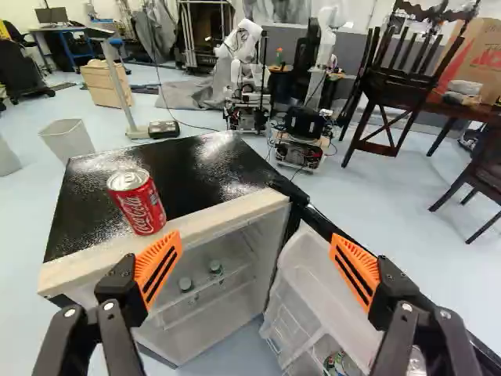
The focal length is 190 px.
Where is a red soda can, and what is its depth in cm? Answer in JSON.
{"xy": [136, 202], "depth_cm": 27.2}
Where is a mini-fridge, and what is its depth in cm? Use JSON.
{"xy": [235, 168], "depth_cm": 48.8}
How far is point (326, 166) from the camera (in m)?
2.039
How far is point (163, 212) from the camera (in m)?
0.332
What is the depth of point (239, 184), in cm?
44.0
